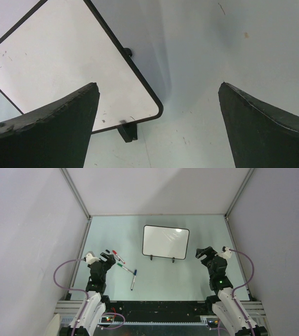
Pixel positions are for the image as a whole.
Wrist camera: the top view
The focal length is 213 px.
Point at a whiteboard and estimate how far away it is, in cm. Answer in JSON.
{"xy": [63, 58], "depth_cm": 29.6}
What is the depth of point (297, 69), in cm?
22.6
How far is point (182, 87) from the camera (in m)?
0.31
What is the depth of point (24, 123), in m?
0.07
